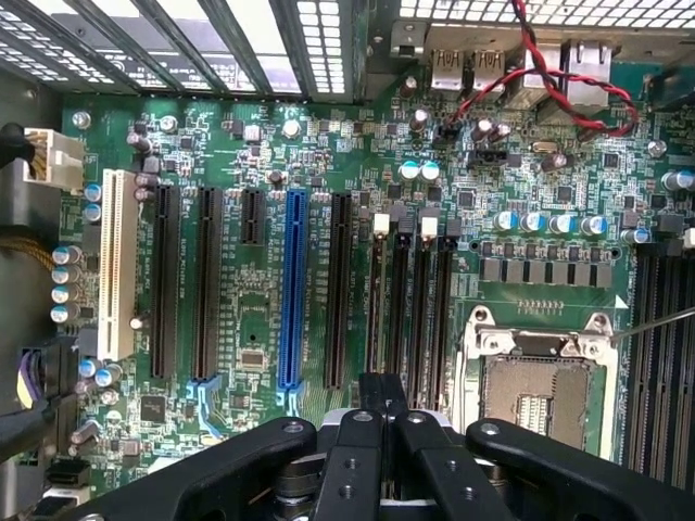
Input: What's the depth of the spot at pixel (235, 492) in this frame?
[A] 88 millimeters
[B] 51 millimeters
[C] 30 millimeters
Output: A
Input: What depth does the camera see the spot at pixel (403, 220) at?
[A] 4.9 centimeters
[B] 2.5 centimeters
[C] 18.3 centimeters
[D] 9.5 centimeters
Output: C
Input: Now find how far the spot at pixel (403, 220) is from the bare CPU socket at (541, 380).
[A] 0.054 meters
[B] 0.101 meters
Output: B
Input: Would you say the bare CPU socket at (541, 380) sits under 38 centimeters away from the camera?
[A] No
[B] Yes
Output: B
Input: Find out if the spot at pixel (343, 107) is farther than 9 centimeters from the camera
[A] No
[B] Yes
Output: B
